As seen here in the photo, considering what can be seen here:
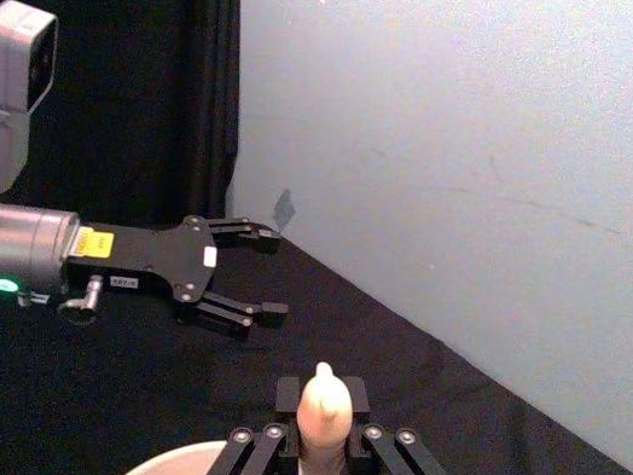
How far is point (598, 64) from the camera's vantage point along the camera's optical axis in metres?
0.383

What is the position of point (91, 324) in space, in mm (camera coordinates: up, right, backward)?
(-89, -230, -475)

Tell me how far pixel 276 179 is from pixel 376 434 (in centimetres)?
71.5

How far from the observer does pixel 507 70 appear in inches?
17.63

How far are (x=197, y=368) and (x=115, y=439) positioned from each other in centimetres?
10.5

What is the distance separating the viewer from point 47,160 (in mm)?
835

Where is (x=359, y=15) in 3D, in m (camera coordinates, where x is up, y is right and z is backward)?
(0.286, 0.055, -0.614)

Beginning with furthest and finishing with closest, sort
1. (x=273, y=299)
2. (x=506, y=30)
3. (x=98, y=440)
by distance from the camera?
(x=273, y=299) > (x=506, y=30) > (x=98, y=440)

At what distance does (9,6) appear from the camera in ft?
0.717

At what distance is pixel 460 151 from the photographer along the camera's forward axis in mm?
499

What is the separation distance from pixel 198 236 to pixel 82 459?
172 mm

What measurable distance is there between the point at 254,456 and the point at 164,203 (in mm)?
902

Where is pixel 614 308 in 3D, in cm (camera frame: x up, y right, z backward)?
(-5.7, 23.8, -38.7)

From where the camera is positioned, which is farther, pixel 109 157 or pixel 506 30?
pixel 109 157

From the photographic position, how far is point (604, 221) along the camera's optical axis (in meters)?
0.388

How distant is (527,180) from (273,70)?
505 millimetres

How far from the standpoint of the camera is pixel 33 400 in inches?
14.14

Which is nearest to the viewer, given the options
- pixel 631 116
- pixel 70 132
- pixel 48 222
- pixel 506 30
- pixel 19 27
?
pixel 19 27

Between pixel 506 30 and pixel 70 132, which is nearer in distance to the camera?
pixel 506 30

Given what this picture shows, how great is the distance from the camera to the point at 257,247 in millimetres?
378

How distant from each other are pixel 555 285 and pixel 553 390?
9.6cm

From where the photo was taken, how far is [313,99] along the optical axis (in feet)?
2.342

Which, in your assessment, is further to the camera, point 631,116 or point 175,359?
point 175,359
